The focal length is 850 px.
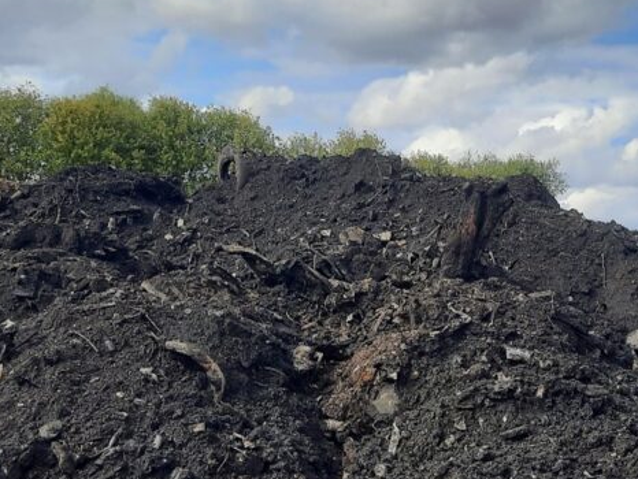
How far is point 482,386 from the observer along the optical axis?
28.3 ft

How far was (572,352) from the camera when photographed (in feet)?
31.9

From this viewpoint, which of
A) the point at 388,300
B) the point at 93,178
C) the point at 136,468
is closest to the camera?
the point at 136,468

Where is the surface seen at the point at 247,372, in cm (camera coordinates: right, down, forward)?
(-78, 148, 932)

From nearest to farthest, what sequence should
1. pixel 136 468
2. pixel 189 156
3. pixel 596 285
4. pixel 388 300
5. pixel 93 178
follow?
pixel 136 468 < pixel 388 300 < pixel 596 285 < pixel 93 178 < pixel 189 156

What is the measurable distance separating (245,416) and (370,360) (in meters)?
1.77

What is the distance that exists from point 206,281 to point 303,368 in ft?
7.76

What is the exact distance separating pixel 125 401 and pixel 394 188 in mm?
8173

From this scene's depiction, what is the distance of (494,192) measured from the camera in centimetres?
1441

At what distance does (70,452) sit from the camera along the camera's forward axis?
7.98 meters

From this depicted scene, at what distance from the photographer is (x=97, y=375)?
8.96m

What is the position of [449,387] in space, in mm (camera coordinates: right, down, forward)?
(1400, 1588, 8882)

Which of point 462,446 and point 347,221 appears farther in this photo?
point 347,221

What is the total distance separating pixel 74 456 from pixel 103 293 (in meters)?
3.27

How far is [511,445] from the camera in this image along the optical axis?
794 centimetres

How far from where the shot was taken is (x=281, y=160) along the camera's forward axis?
704 inches

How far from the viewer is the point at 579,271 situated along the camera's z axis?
46.0ft

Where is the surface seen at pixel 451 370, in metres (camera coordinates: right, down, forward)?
(1.44, 1.43, 9.08)

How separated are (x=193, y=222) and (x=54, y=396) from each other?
7348 mm

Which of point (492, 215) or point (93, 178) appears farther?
point (93, 178)

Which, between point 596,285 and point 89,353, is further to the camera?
point 596,285

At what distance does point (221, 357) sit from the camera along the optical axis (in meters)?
9.27

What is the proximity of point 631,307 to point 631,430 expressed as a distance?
538 cm
